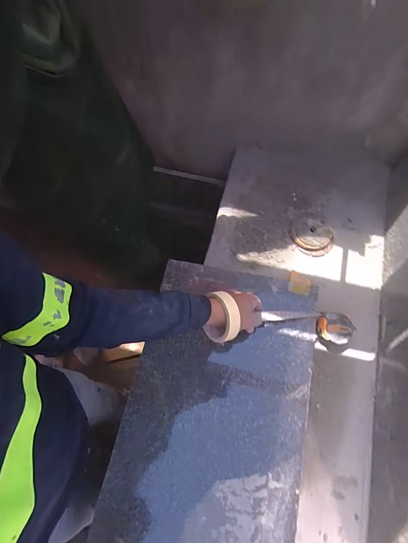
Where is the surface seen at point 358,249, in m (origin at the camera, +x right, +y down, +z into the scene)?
(0.405, -0.056, 0.747)

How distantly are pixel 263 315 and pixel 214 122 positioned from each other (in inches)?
23.19

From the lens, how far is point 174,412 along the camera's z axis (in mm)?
607

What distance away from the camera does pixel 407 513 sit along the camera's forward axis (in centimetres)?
45.7

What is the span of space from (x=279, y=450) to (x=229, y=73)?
84.7 centimetres

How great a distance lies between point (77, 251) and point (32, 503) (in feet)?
2.579

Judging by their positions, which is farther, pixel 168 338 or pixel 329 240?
pixel 329 240

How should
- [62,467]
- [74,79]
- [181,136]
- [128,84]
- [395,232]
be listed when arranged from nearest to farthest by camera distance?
[62,467], [74,79], [395,232], [128,84], [181,136]

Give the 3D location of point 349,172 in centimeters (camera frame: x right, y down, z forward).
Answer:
(40.6, -27.6, 79.4)

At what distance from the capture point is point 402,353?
22.30 inches

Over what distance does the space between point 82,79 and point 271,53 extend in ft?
1.426

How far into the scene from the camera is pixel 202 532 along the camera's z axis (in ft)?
1.754

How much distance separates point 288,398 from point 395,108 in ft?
2.225

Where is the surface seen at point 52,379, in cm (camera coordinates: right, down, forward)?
(-18.9, 13.5, 35.6)

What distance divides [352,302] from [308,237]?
0.193 m

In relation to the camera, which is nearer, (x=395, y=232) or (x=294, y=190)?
(x=395, y=232)

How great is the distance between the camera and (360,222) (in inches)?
34.75

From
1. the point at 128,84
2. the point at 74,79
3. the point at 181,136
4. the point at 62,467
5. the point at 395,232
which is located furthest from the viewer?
the point at 181,136

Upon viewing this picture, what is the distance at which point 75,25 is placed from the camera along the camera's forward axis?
1.342 ft

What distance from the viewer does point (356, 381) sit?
63.1 centimetres

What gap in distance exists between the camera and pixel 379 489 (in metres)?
0.523

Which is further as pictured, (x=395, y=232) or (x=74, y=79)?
(x=395, y=232)

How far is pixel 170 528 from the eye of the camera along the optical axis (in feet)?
1.768
